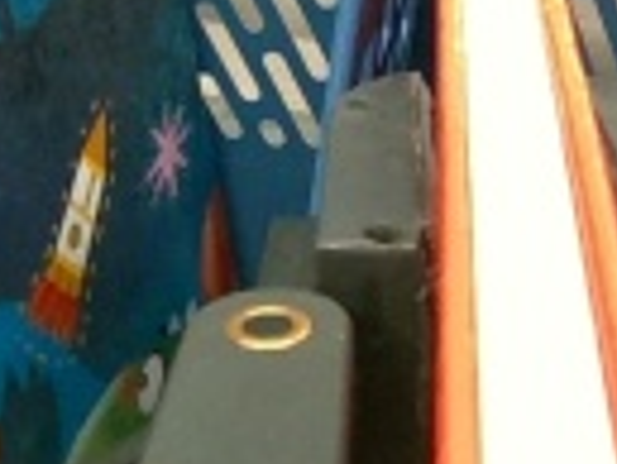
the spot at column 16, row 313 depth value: 0.177 m
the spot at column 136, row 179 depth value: 0.214 m
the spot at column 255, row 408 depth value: 0.064 m
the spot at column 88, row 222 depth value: 0.196 m
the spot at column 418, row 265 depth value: 0.078 m
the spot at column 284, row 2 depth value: 0.229 m
